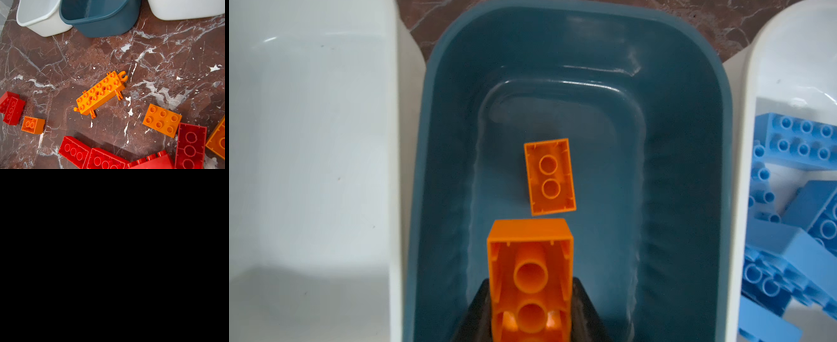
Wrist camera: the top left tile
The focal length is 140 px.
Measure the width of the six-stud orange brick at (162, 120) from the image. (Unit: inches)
1.2 inches, roughly.
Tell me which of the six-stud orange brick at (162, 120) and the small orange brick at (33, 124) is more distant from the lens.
I think the small orange brick.
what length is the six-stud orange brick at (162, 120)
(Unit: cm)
4.7 centimetres, roughly.
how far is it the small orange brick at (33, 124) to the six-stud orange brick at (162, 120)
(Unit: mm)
It's about 285 millimetres.
